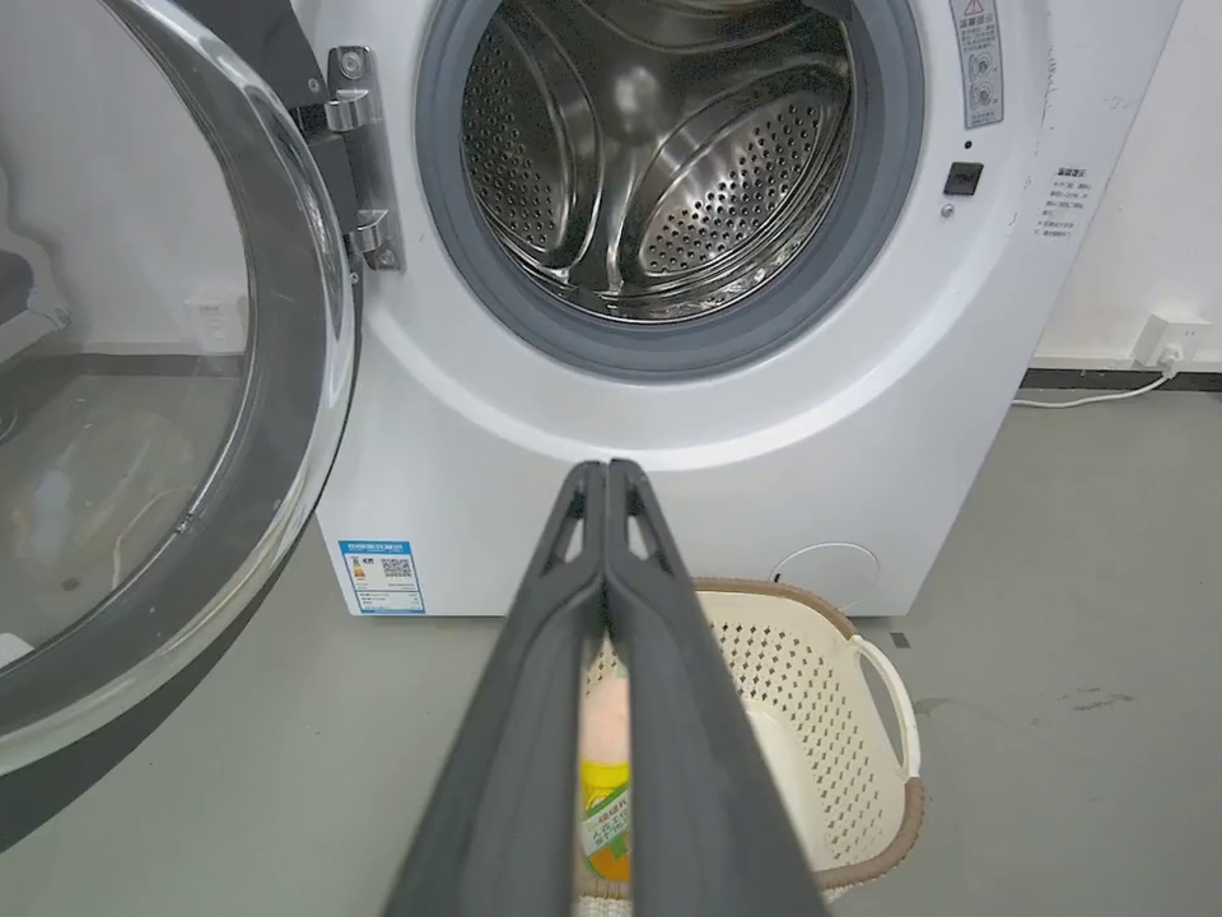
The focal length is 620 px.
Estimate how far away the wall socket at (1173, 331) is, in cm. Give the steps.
Physical size ≈ 11.0 cm
Opposite edges: (1153, 367), (1186, 310)
Apparent size = √((1186 - 1153)² + (367 - 310)²) = 66 px
Depth = focal length × physical size / apparent size = 620 × 11.0 / 66 = 103.3 cm
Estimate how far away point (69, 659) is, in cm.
24.9
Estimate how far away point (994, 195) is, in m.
0.43
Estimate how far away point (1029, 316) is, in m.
0.46
